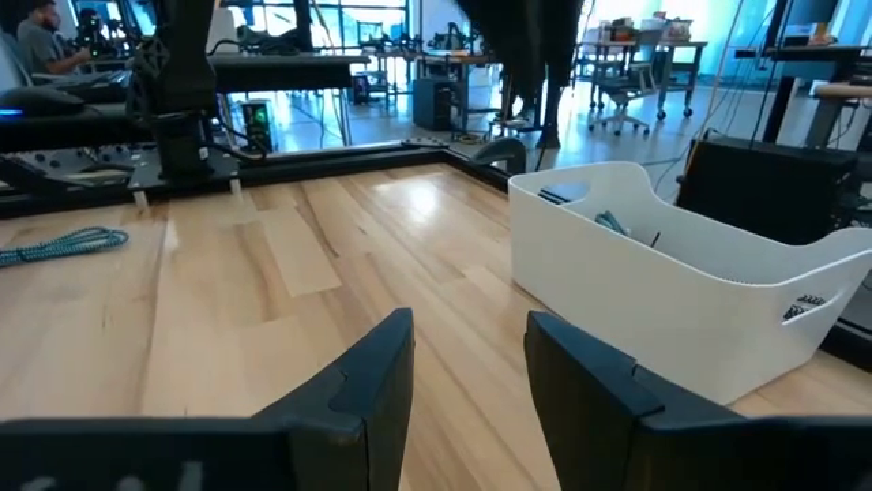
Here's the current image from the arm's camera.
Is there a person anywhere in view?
Yes, someone is sitting in the background at the upper left.
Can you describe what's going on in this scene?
Two dark gripper fingers reach over a work surface, with a white container on the right and a coiled cord on the left. Behind it is a bright, open workspace with desks, equipment, cables and large windows. A person is sitting in the background at the upper left.
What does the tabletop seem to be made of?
Light-coloured wood planks
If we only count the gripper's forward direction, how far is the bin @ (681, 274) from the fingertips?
0.104 m
